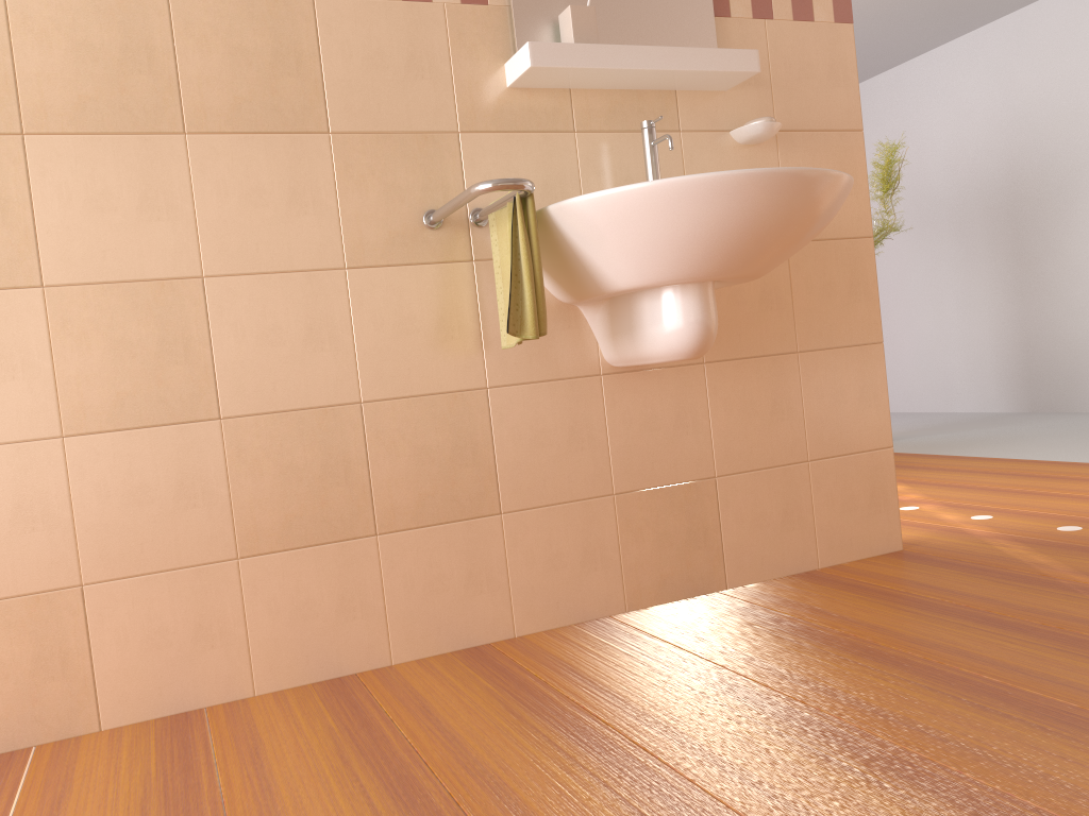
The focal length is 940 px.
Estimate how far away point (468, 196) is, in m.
1.782
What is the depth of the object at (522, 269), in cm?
182.6
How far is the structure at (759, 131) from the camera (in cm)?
219.5
